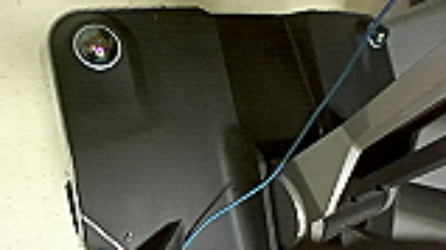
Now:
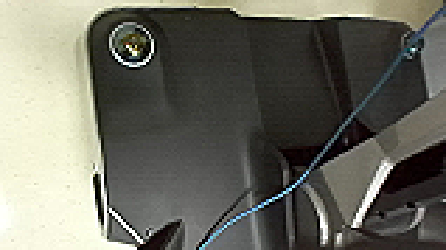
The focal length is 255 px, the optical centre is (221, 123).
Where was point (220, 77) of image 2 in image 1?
[191, 75]
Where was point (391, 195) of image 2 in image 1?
[361, 180]
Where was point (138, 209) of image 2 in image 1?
[115, 214]
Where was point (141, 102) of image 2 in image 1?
[111, 105]
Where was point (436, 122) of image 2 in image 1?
[397, 106]
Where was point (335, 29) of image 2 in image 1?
[304, 23]
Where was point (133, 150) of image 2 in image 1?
[105, 154]
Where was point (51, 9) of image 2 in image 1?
[14, 15]
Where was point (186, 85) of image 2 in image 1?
[157, 85]
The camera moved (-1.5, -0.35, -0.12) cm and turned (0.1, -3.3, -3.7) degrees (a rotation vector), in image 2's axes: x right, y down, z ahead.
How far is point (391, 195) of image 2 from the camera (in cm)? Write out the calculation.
Same point in image 1: (361, 180)
Lens distortion: small
Without the rotation = (361, 180) rotated by (-0.1, 3.3, 3.7) degrees = (377, 192)
Disparity in x = 377 - 391 = -14 px
Pixels from centre = 377 - 221 = 156 px
Depth = (focal length · move right - pixels from centre · move ahead) / disparity = (255 · (-1.5) - 156 · (-0.12)) / (-14) = (-382.5 - (-18.72)) / (-14) = -363.78 / (-14) = 26.0 cm
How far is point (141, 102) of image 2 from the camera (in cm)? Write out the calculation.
Same point in image 1: (111, 105)
Lens distortion: small
Without the rotation = (111, 105) rotated by (-0.1, 3.3, 3.7) degrees = (129, 99)
Disparity in x = 129 - 141 = -12 px
Pixels from centre = 129 - 221 = -92 px
Depth = (focal length · move right - pixels from centre · move ahead) / disparity = (255 · (-1.5) - (-92) · (-0.12)) / (-12) = (-382.5 - 11.04) / (-12) = -393.54 / (-12) = 32.8 cm
